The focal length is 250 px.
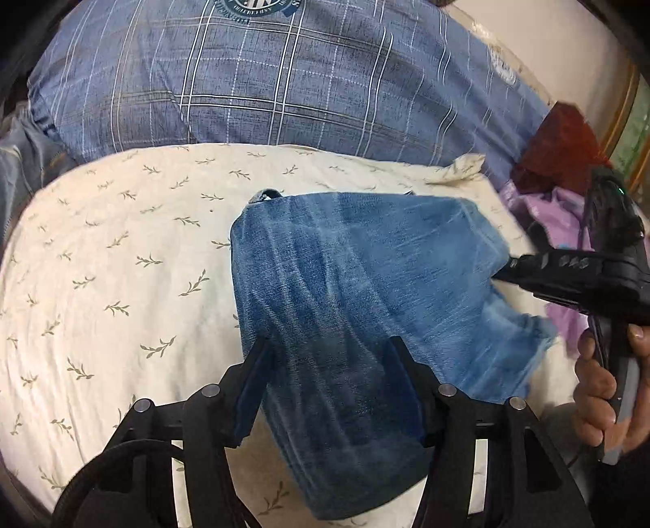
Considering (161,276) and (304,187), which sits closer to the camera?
(161,276)

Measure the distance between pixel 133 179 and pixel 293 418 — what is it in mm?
364

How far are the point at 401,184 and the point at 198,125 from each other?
1.314ft

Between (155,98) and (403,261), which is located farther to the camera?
(155,98)

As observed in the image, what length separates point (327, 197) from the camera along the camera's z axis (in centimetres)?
17.9

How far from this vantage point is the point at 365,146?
1.562ft

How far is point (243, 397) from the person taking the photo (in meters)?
0.075

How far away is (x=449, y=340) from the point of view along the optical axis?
0.134 meters

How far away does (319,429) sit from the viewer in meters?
0.101

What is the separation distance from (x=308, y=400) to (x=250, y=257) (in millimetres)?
85

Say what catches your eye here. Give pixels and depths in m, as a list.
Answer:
- blue jeans (358, 293): 0.140 m
- cream leaf-print cushion (122, 252): 0.205 m
- blue plaid pillow (264, 77): 0.351 m

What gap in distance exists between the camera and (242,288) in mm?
134

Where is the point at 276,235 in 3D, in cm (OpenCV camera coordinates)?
(-2.9, -2.3, 15.0)

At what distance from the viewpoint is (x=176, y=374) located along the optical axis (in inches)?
6.07

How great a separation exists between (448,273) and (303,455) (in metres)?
0.142

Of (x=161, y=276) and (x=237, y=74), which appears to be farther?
(x=237, y=74)

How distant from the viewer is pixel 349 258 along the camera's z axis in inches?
5.98

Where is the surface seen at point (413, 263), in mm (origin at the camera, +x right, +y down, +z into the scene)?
(58, -7, 158)
